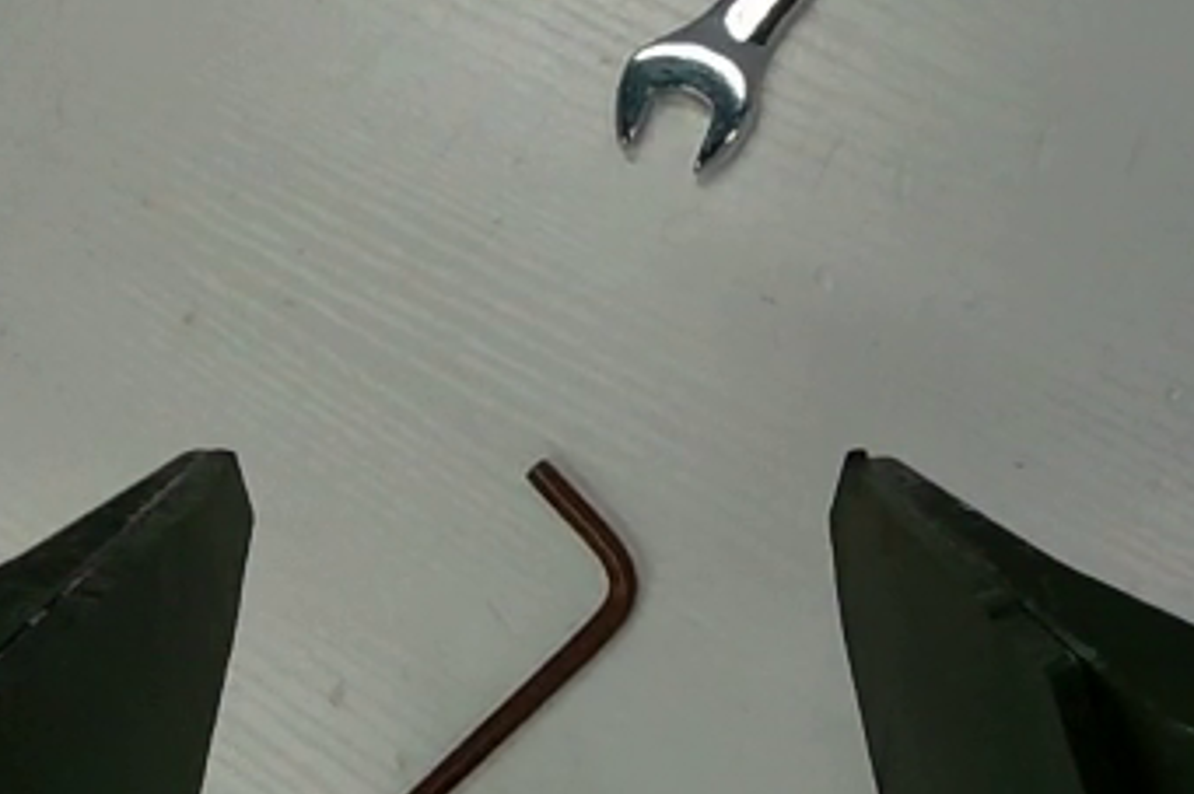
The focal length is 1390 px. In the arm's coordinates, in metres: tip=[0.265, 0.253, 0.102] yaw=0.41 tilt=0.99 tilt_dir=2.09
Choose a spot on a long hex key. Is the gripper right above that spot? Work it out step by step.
Long hex key: pixel (554, 487)
Going straight down, the gripper lands at: (632, 476)
Error right in the picture ~ -0.014 m
Error up in the picture ~ -0.002 m
Picture right, in the arm's axes = (cos(yaw), sin(yaw)) = (cos(0.41), sin(0.41)) = (0.917, 0.399)
Picture up, in the arm's axes = (-sin(yaw), cos(yaw)) = (-0.399, 0.917)
Move = error right * picture right + error up * picture up = -0.014 * (0.917, 0.399) + (-0.002) * (-0.399, 0.917) = (-0.012, -0.007) m
New position = tip + move = (0.265, 0.253) + (-0.012, -0.007) = (0.253, 0.246) m
Distance to move = sqrt((-0.012)**2 + (-0.007)**2) = 0.014 m
Lined up (within 0.02 m)? 0.014 < 0.02, so yes
